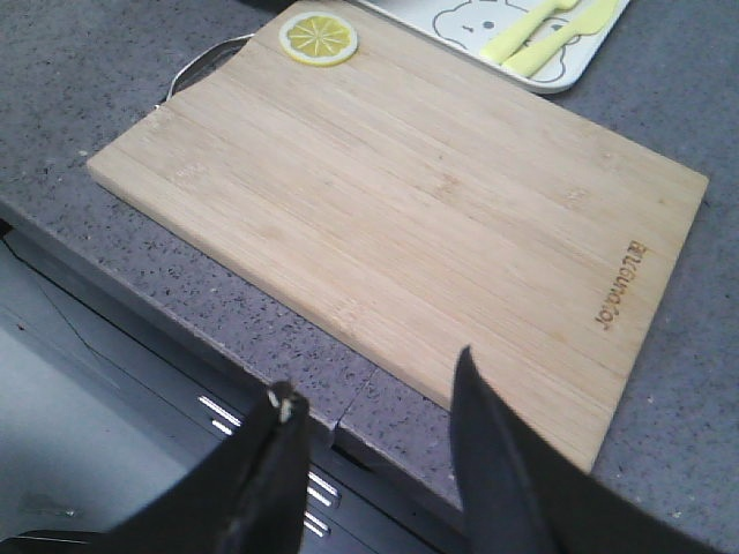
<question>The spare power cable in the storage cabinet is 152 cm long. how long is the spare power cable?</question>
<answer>The spare power cable is 152 cm long.</answer>
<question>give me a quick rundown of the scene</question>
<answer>A light wooden board lies on a dark speckled countertop, with a lemon slice near its far left corner. Behind it is part of a white tray with a line-drawn face and pale yellow utensils on it. Dark gripper fingers show at the bottom, and there's a grey surface below the counter's edge.</answer>
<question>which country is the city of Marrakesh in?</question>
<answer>Marrakesh is in Morocco.</answer>
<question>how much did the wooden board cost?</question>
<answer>Can't tell from a photo.</answer>
<question>What depth would a depth sensor at the camera report for the lemon slice seen at [320, 38]? Roughly is fine.</question>
<answer>approx. 42 centimetres</answer>
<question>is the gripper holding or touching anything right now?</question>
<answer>No, the gripper looks empty and isn't touching anything.</answer>
<question>Need depth of the point at [551, 132] from the camera. Roughly is fine.</question>
<answer>approx. 40 centimetres</answer>
